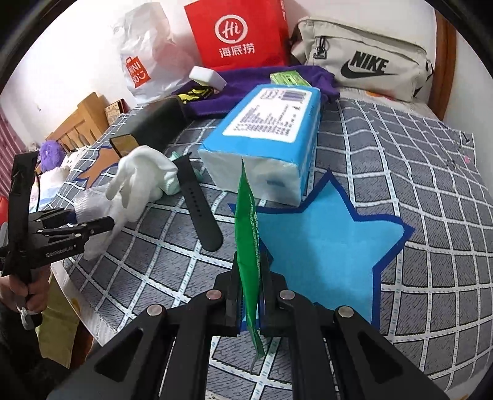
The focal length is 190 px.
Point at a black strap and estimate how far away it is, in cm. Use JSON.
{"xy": [209, 234], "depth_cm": 16.5}
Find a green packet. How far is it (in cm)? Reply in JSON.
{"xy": [290, 78], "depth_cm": 27.3}
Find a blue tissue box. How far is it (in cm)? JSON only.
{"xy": [271, 131], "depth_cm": 14.9}
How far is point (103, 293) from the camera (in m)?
0.142
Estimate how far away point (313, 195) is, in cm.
17.3
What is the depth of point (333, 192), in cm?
17.1
